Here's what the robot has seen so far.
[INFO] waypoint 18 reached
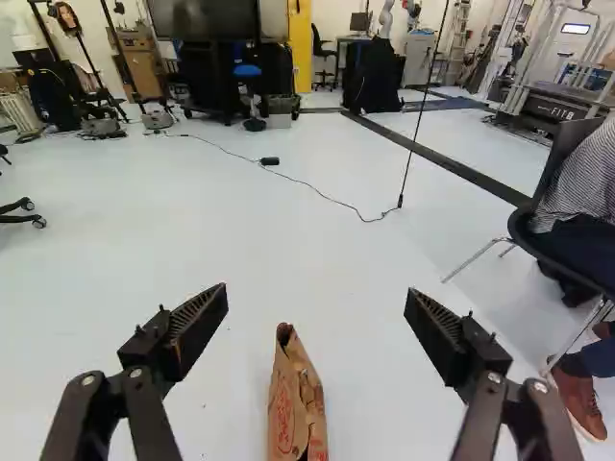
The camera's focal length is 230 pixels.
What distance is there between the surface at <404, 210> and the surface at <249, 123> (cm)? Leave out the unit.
255

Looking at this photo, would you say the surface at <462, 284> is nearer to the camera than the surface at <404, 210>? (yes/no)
Yes

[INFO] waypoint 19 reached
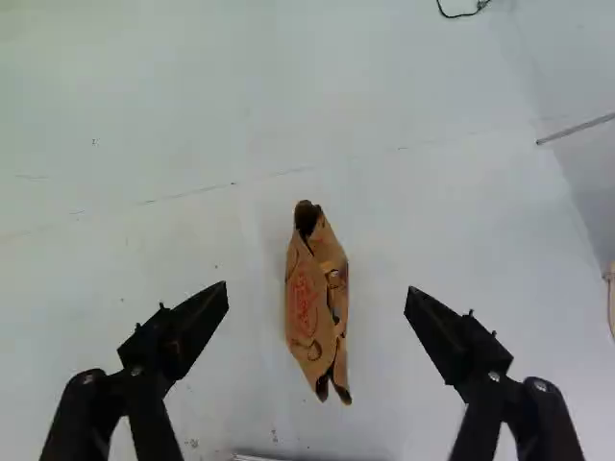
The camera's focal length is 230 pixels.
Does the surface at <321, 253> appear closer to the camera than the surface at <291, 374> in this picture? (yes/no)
Yes

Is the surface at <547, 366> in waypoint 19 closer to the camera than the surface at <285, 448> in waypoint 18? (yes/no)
No

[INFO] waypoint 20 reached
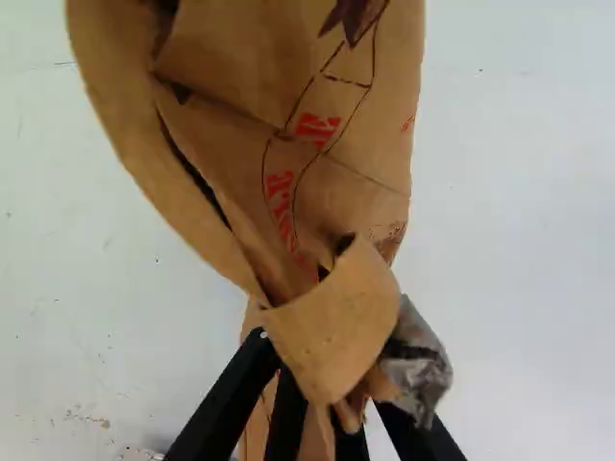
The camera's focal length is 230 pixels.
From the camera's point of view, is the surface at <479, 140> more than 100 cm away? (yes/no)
No

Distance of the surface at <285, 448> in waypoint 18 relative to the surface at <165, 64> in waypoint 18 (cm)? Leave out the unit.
634

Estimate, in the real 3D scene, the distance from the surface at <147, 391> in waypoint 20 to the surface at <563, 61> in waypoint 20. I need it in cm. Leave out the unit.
126

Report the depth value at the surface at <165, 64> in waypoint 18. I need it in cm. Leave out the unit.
449

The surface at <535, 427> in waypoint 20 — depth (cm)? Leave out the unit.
59

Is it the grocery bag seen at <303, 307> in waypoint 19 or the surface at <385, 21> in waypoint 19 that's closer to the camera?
grocery bag seen at <303, 307> in waypoint 19

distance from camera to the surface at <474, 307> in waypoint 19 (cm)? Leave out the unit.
75

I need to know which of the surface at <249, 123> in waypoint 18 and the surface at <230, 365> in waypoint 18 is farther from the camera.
surface at <249, 123> in waypoint 18

